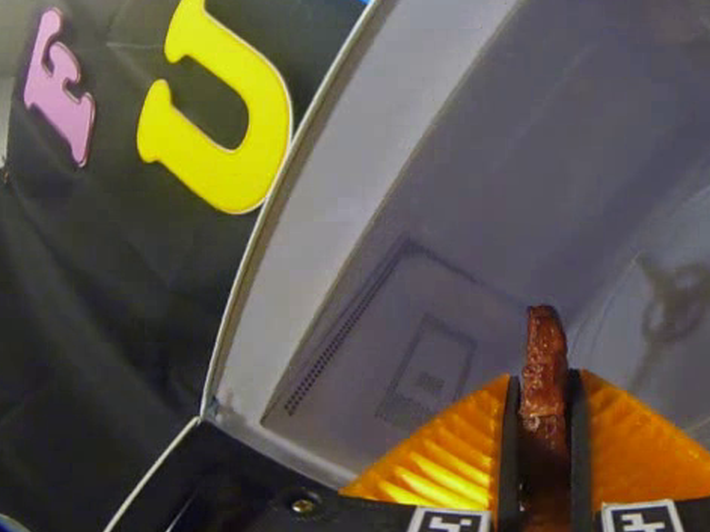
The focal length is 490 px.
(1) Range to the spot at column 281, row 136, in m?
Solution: 0.660
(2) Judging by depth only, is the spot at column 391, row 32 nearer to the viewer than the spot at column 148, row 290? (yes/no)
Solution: Yes.
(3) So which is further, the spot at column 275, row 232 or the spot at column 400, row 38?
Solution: spot at column 275, row 232
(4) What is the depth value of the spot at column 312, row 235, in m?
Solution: 0.146
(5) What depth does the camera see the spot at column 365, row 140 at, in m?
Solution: 0.123
